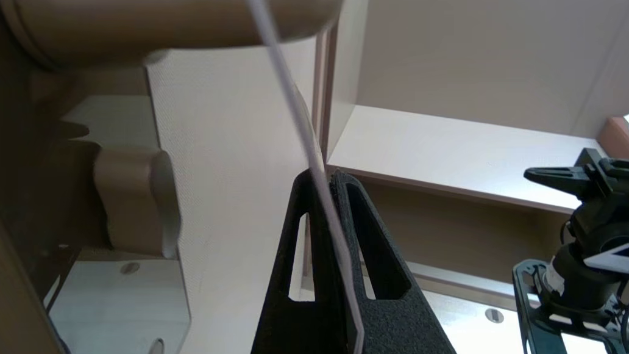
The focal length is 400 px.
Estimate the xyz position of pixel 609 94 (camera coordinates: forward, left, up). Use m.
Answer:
(1.252, -0.893, 0.247)

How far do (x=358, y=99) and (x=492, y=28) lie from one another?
50.0 centimetres

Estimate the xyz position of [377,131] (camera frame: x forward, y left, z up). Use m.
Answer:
(1.388, -0.217, 0.154)

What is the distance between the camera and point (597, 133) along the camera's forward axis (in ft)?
4.328

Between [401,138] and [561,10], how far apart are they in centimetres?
56.4

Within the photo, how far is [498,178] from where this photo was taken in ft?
3.828

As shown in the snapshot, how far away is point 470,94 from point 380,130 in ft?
1.088

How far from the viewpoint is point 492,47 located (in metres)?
1.295

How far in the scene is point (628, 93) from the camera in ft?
4.052

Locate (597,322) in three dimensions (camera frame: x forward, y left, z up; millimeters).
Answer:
(572, -404, -208)

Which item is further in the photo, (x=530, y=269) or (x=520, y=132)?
(x=520, y=132)

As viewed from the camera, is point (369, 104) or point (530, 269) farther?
point (369, 104)

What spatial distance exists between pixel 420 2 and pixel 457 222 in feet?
2.552

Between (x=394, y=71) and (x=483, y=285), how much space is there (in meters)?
0.789

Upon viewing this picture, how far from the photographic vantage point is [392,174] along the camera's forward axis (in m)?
1.165

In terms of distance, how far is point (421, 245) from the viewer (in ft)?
4.574

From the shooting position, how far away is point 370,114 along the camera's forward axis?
1.497 metres

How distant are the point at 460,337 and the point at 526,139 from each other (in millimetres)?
683

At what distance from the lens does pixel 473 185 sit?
3.731 feet

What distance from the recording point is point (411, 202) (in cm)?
158.4
